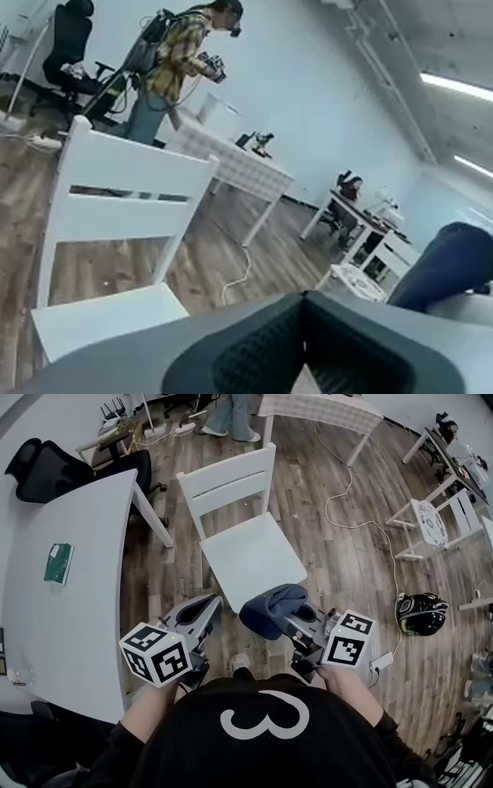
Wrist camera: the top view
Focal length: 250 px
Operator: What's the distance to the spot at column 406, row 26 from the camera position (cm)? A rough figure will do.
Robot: Around 278 cm
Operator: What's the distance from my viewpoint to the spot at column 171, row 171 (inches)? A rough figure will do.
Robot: Around 22 in
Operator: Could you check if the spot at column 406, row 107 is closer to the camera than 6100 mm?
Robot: Yep
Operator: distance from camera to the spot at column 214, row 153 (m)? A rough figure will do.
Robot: Around 1.55 m
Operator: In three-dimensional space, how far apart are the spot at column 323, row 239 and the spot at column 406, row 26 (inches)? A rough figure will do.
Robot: Around 142 in
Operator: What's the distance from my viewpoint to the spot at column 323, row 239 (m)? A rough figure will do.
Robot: Around 3.58 m
